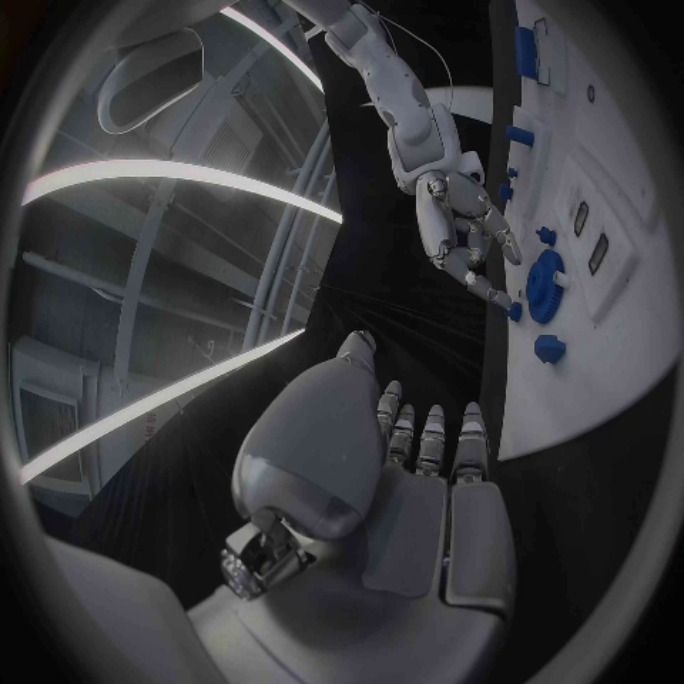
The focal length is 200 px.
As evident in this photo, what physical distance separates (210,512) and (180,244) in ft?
6.65

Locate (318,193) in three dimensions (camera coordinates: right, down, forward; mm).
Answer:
(-479, -2122, 3055)

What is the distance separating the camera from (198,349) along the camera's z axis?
209.3 cm

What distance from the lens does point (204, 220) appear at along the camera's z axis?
170.8 cm

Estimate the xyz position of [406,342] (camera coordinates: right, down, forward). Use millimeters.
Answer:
(357, -1, 1106)

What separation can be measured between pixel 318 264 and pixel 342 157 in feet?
7.06

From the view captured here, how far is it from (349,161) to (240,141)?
4.756 ft

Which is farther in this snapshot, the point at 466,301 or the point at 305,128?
the point at 305,128

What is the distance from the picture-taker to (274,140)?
6.840 ft

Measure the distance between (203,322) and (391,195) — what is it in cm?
238.0

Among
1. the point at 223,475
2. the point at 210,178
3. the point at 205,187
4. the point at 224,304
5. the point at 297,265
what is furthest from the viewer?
the point at 297,265

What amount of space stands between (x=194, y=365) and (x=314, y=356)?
1889 mm

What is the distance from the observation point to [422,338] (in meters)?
1.07

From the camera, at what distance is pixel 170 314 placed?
67.87 inches

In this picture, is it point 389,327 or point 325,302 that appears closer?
point 389,327

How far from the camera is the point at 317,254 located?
3.34m

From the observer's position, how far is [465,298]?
1028 millimetres

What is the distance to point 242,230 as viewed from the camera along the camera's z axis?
2167mm

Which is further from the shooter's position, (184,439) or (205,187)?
(205,187)

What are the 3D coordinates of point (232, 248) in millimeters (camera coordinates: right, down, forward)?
(-1415, -950, 2112)

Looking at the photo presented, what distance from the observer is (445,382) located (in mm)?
937

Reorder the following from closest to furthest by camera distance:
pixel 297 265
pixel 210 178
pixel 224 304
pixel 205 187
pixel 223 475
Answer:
pixel 223 475 → pixel 210 178 → pixel 205 187 → pixel 224 304 → pixel 297 265

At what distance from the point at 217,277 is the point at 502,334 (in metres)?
2.44
